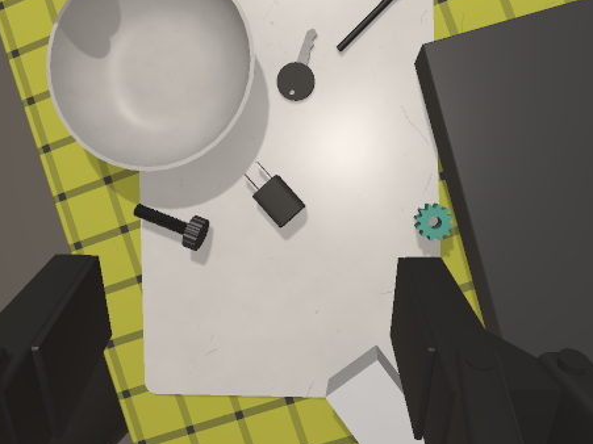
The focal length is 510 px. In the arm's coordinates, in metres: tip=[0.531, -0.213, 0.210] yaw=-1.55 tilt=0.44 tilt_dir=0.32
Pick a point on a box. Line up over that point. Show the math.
Box: pixel (560, 166)
Spot straight below the gripper: (329, 216)
Offset right in the image ≈ 0.139 m
Offset up in the image ≈ 0.035 m
Image right, in the arm's axes = (cos(yaw), sin(yaw)) = (cos(-1.55), sin(-1.55)) = (0.021, -1.000)
Image up, in the arm's axes = (-sin(yaw), cos(yaw)) = (1.000, 0.021)
Move = offset right × image right + offset up × image up = 0.139 × (0.021, -1.000) + 0.035 × (1.000, 0.021) = (0.038, -0.138) m
Target = tip + move = (0.531, -0.213) + (0.038, -0.138) = (0.569, -0.351) m
Length of the move = √(0.038² + (-0.138)²) = 0.143 m
Lined up already (within 0.02 m)? 0.143 ≥ 0.02, so no
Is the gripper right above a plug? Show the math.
Plug: pixel (276, 199)
Spot straight below the gripper: (329, 216)
Offset right in the image ≈ -0.036 m
Offset up in the image ≈ 0.012 m
Image right, in the arm's axes = (cos(yaw), sin(yaw)) = (cos(-1.55), sin(-1.55)) = (0.021, -1.000)
Image up, in the arm's axes = (-sin(yaw), cos(yaw)) = (1.000, 0.021)
Move = offset right × image right + offset up × image up = -0.036 × (0.021, -1.000) + 0.012 × (1.000, 0.021) = (0.011, 0.036) m
Target = tip + move = (0.531, -0.213) + (0.011, 0.036) = (0.542, -0.177) m
Length of the move = √(0.011² + 0.036²) = 0.038 m
Lined up (within 0.02 m)? 0.038 ≥ 0.02, so no
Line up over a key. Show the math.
Key: pixel (299, 72)
Spot straight below the gripper: (329, 216)
Offset right in the image ≈ -0.023 m
Offset up in the image ≈ 0.102 m
Image right, in the arm's axes = (cos(yaw), sin(yaw)) = (cos(-1.55), sin(-1.55)) = (0.021, -1.000)
Image up, in the arm's axes = (-sin(yaw), cos(yaw)) = (1.000, 0.021)
Move = offset right × image right + offset up × image up = -0.023 × (0.021, -1.000) + 0.102 × (1.000, 0.021) = (0.102, 0.025) m
Target = tip + move = (0.531, -0.213) + (0.102, 0.025) = (0.633, -0.188) m
Length of the move = √(0.102² + 0.025²) = 0.105 m
Lined up already (within 0.02 m)? 0.105 ≥ 0.02, so no
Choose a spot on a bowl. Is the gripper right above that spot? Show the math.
Bowl: pixel (150, 62)
Spot straight below the gripper: (329, 216)
Offset right in the image ≈ -0.135 m
Offset up in the image ≈ 0.112 m
Image right, in the arm's axes = (cos(yaw), sin(yaw)) = (cos(-1.55), sin(-1.55)) = (0.021, -1.000)
Image up, in the arm's axes = (-sin(yaw), cos(yaw)) = (1.000, 0.021)
Move = offset right × image right + offset up × image up = -0.135 × (0.021, -1.000) + 0.112 × (1.000, 0.021) = (0.109, 0.137) m
Target = tip + move = (0.531, -0.213) + (0.109, 0.137) = (0.640, -0.076) m
Length of the move = √(0.109² + 0.137²) = 0.175 m
Lined up (within 0.02 m)? 0.175 ≥ 0.02, so no
